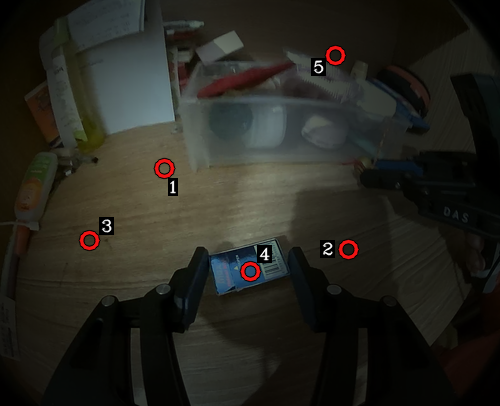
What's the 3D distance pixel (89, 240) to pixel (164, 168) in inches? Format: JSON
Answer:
{"value_in": 4.3}
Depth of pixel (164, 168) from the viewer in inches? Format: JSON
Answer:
{"value_in": 7.6}
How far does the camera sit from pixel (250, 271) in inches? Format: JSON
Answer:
{"value_in": 4.7}
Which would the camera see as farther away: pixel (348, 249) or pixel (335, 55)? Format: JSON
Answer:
{"value": "pixel (335, 55)"}
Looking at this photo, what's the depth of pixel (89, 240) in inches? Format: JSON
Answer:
{"value_in": 5.2}
